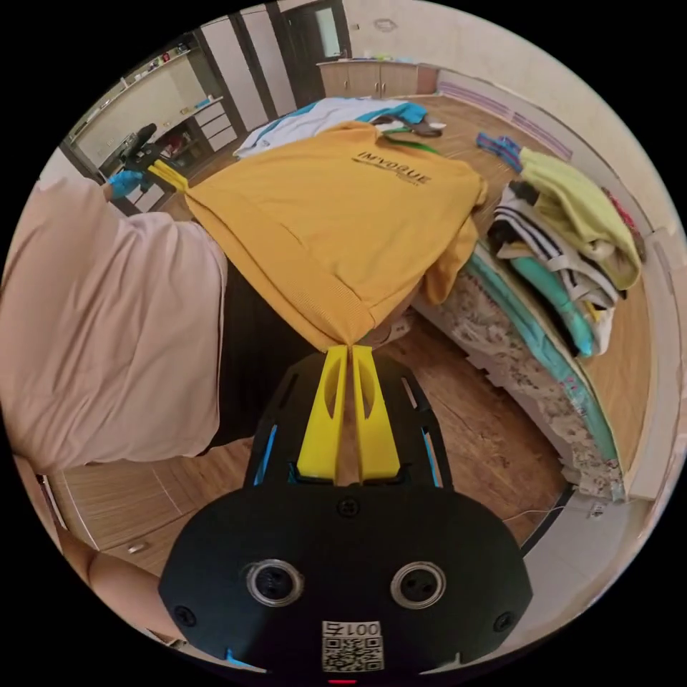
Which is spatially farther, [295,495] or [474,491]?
[474,491]

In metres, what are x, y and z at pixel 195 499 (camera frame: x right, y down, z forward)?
(-0.878, 0.884, 0.784)

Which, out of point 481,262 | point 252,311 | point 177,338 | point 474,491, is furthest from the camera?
point 474,491

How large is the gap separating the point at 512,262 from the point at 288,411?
1.521 ft

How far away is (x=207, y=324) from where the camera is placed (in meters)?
0.190

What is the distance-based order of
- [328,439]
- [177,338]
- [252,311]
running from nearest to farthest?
[328,439]
[177,338]
[252,311]

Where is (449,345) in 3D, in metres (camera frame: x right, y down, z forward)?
(0.490, -0.016, 0.869)

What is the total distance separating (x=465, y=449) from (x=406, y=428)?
97.2cm

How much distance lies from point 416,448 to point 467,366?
0.954 m

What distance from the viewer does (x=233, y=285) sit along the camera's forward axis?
224 millimetres

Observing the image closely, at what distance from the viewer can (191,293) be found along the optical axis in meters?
0.176

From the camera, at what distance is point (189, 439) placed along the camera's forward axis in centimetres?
19.6

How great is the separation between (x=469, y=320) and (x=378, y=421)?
0.555m

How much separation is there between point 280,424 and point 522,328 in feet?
1.709

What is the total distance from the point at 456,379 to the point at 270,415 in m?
0.941

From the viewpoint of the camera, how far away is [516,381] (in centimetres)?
49.6

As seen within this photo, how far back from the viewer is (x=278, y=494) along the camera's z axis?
0.046 metres

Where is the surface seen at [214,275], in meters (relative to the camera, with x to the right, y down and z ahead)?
(-0.153, -0.086, 0.201)

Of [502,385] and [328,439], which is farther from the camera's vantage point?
[502,385]

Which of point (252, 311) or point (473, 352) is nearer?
point (252, 311)

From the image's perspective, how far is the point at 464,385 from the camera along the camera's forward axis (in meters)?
0.824

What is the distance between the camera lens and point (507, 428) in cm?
75.2

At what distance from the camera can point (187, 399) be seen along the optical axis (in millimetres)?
176
